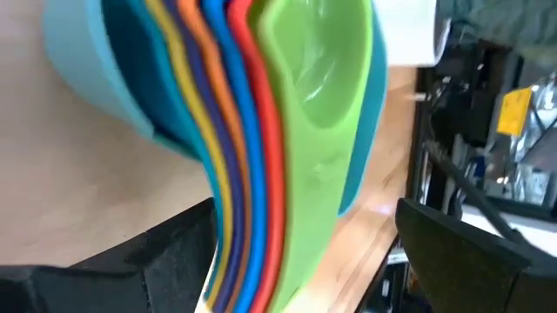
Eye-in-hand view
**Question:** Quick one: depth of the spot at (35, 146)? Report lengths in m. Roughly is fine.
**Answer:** 0.09 meters

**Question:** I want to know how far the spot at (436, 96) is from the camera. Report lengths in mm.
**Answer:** 563 millimeters

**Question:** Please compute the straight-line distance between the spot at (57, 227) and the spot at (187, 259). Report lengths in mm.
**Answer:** 55 millimeters

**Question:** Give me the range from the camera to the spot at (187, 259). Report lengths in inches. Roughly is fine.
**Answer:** 3 inches

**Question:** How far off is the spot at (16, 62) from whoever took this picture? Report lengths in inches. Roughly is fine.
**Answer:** 3 inches

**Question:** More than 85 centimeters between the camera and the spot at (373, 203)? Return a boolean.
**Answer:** false

